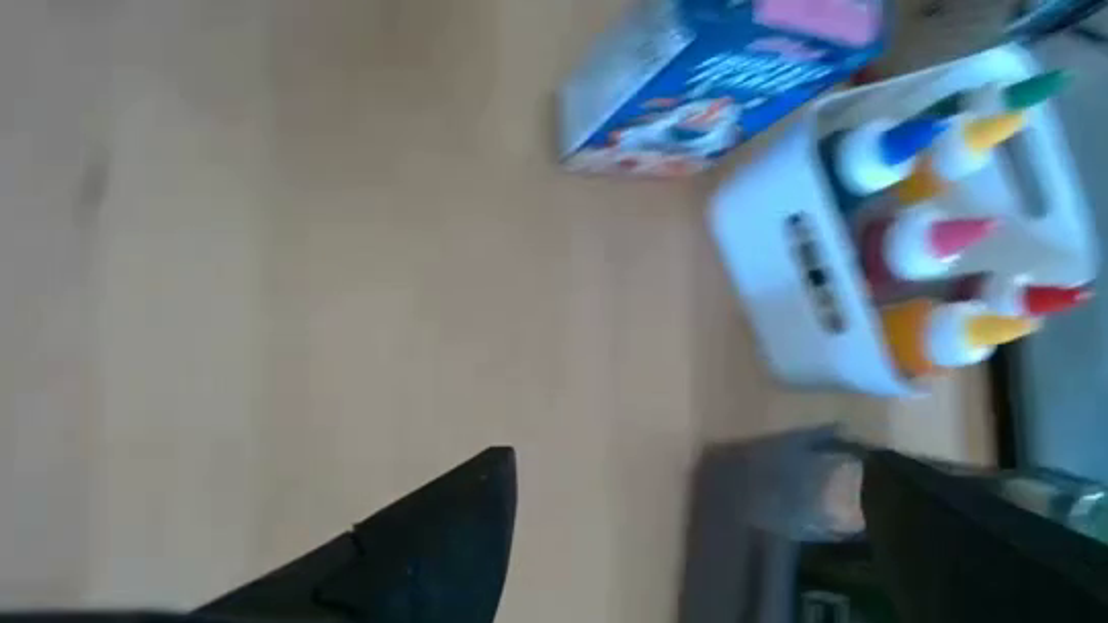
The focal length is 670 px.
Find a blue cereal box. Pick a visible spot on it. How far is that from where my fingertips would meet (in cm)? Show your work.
Where the fingertips would meet: pixel (698, 478), depth ≈ 10.9 cm
Blue cereal box: pixel (703, 68), depth ≈ 23.8 cm
Forward = object depth − fingertip depth = 23.8 − 10.9 = 12.9 cm
Right of the fingertips ≈ 1.4 cm
Down from the fingertips ≈ -12.5 cm
Straight-line distance = √(forward² + right² + down²) = √(12.9² + 1.4² + (-12.5)²) = 18.0 cm
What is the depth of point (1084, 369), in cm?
201.3
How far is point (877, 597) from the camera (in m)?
0.281
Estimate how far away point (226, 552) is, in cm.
22.9
